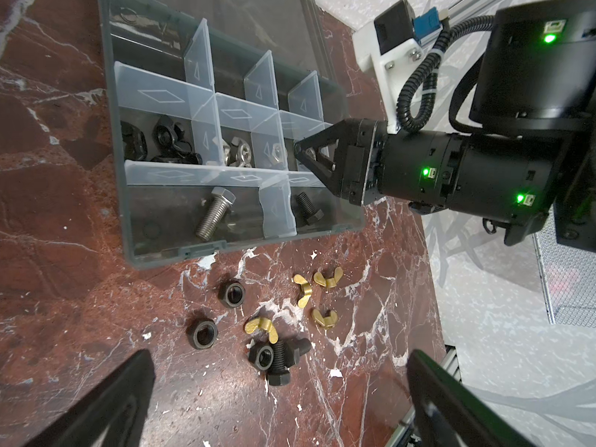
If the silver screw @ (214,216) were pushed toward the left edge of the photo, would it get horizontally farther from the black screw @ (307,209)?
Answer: yes
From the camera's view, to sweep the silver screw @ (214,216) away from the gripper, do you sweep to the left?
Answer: yes
